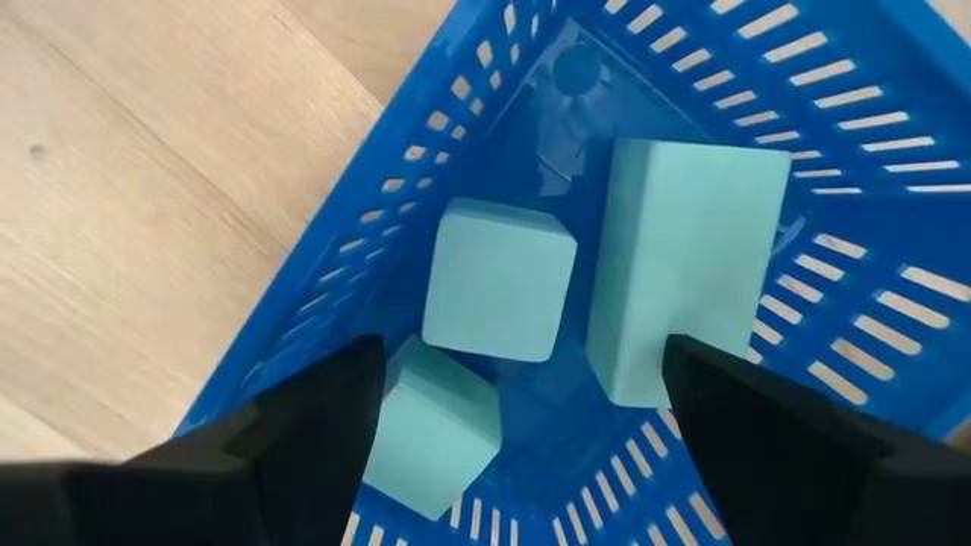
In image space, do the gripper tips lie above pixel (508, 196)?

no

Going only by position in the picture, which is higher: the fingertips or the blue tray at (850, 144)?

the blue tray at (850, 144)

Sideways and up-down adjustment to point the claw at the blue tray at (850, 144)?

right by 7.2 cm, then up by 4.4 cm

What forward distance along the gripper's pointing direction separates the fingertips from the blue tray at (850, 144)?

1.7 cm

